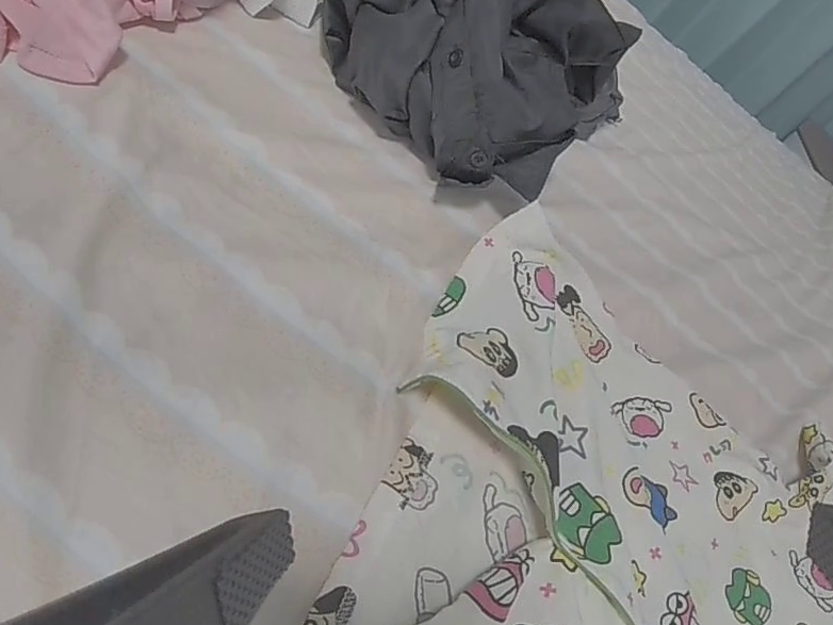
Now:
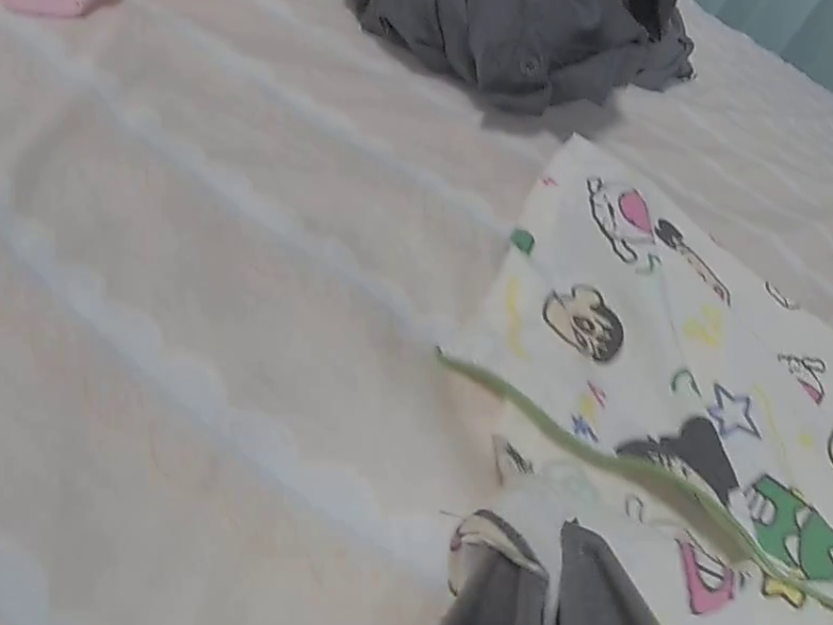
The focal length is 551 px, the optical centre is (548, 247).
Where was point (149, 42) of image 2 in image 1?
[159, 113]
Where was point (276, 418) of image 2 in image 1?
[301, 466]
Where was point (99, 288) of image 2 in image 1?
[168, 373]
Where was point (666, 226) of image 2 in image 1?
[568, 290]
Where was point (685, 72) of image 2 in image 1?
[613, 117]
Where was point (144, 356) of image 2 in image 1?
[210, 426]
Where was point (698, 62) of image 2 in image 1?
[627, 99]
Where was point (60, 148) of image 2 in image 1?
[107, 241]
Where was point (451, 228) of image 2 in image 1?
[408, 307]
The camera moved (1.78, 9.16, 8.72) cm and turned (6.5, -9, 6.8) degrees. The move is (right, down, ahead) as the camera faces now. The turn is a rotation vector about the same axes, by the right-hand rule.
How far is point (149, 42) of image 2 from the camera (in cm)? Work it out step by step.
Same point in image 1: (159, 113)
Lens distortion: too large to triangulate
Depth by eye ≈ 25.1 cm
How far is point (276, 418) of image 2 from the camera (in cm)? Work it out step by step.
Same point in image 1: (301, 466)
Lens distortion: too large to triangulate
Depth by eye ≈ 15.5 cm
